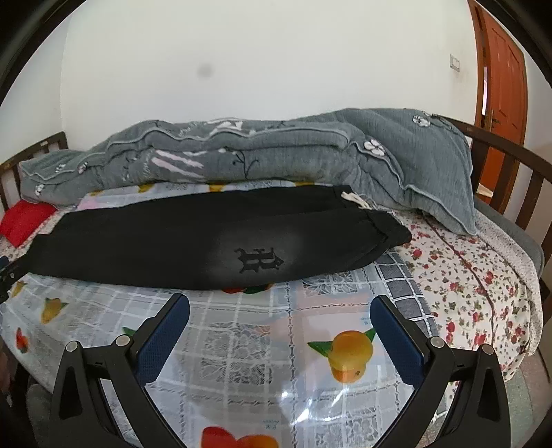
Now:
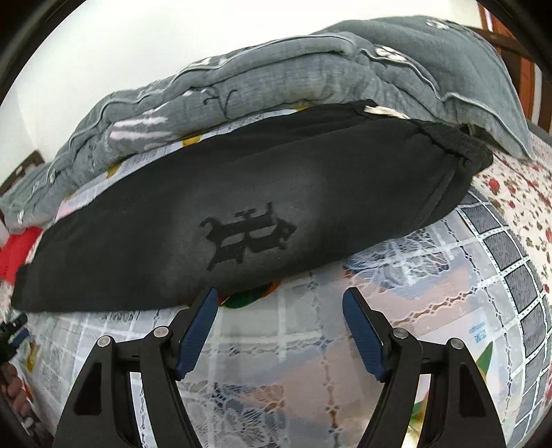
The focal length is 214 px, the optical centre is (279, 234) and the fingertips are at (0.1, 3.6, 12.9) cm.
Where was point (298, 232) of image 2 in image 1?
[285, 264]
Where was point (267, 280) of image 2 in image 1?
[267, 282]
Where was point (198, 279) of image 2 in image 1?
[233, 276]
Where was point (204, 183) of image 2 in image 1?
[235, 228]
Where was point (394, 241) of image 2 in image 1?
[330, 275]
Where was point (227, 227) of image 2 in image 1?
[249, 255]
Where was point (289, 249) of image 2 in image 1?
[280, 270]
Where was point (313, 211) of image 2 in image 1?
[293, 256]
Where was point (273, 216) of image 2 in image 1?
[273, 254]
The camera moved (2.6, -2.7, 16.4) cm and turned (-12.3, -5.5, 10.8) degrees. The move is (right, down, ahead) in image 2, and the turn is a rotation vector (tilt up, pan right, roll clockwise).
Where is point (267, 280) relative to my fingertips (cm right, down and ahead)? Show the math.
Match in image 1: (267, 282)
Lens distortion: small
With the camera's turn undone = (267, 282) rotated by (12.3, 5.5, -10.8) degrees = (292, 235)
Shift in y = 235 − 280 = -45 px
Pixels from centre = 235 − 234 = 1 px
Depth = (focal length × move down − pixels from centre × move ahead) ÷ shift = (214 × (-2.7) − 1 × 16.4) ÷ (-45) = (-577.8 − 16.4) ÷ (-45) = -594.2 ÷ (-45) = 13.2 cm
Right of the camera = (x − centre x) × depth ÷ focal length = (267 − 279) × 13.2 ÷ 214 = -0.7 cm
Down from the camera = (y − centre y) × depth ÷ focal length = (280 − 234) × 13.2 ÷ 214 = 2.8 cm
Offset = (right, down, depth) − fingertips = (-0.7, 2.8, 13.2) − (0.1, 3.6, 12.9) = (-0.8, -0.8, 0.3) cm
Between the fingers? yes
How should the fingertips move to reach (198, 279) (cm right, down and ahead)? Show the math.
Match in image 1: (233, 276)
Lens distortion: small
With the camera's turn undone = (233, 276) rotated by (12.3, 5.5, -10.8) degrees = (259, 235)
Shift in x = 259 − 198 = 61 px
Pixels from centre = 259 − 279 = -20 px
Depth = (focal length × move right − pixels from centre × move ahead) ÷ shift = (214 × 2.6 − (-20) × 16.4) ÷ 61 = (556.4 − (-328)) ÷ 61 = 884.4 ÷ 61 = 14.5 cm
Right of the camera ≈ -5.9 cm
Down from the camera ≈ 3.2 cm
Offset = (right, down, depth) − fingertips = (-5.9, 3.2, 14.5) − (0.1, 3.6, 12.9) = (-6.0, -0.4, 1.6) cm
Between the fingers? no
